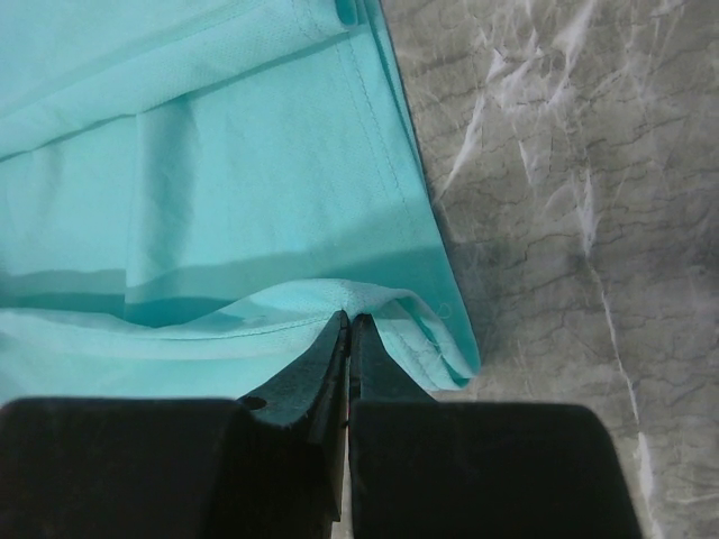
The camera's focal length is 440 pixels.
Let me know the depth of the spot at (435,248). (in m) About 0.188 metres.
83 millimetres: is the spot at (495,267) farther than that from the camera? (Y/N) Y
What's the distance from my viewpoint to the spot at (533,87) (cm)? Somewhere near 15.6 centimetres.
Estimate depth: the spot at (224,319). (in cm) I'd estimate 22.7 centimetres.
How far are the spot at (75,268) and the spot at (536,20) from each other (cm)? roughly 30.3 centimetres
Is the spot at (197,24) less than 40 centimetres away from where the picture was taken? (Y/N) Y
